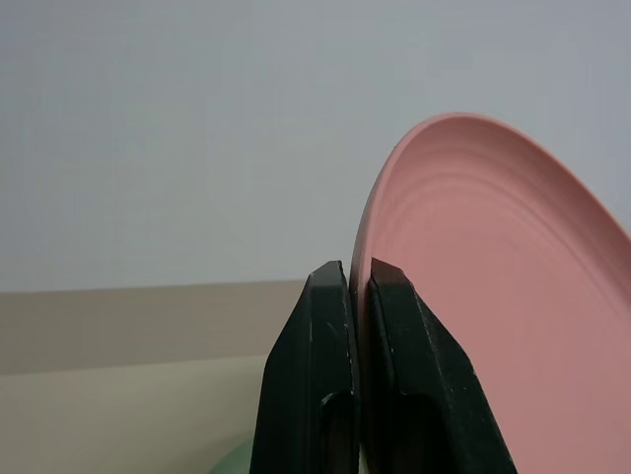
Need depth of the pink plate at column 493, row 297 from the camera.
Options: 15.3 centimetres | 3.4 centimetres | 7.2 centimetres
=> 15.3 centimetres
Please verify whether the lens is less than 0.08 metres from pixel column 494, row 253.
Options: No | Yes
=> No
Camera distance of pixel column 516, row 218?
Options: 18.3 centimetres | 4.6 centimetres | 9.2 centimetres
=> 18.3 centimetres
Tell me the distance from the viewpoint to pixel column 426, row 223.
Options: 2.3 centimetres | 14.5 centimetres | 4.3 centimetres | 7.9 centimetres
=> 14.5 centimetres
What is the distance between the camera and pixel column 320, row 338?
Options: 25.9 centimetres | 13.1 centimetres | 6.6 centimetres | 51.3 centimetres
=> 6.6 centimetres
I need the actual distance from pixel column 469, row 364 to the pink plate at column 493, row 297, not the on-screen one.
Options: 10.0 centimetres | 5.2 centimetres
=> 10.0 centimetres
